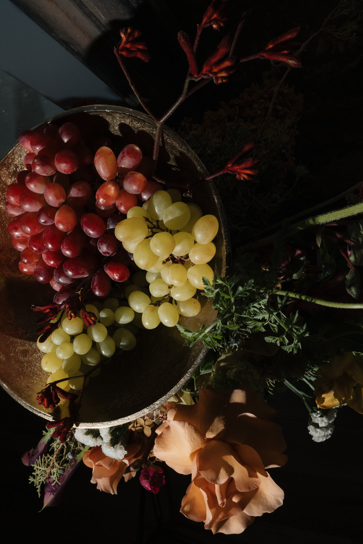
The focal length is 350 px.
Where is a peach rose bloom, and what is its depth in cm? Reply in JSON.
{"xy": [224, 457], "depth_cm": 23.7}
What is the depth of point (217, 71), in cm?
19.9
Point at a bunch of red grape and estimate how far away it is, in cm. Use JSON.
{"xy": [74, 207], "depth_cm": 28.7}
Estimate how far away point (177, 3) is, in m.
0.361
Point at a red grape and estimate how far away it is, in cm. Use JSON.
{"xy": [105, 163], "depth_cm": 26.8}
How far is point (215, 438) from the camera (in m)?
0.249
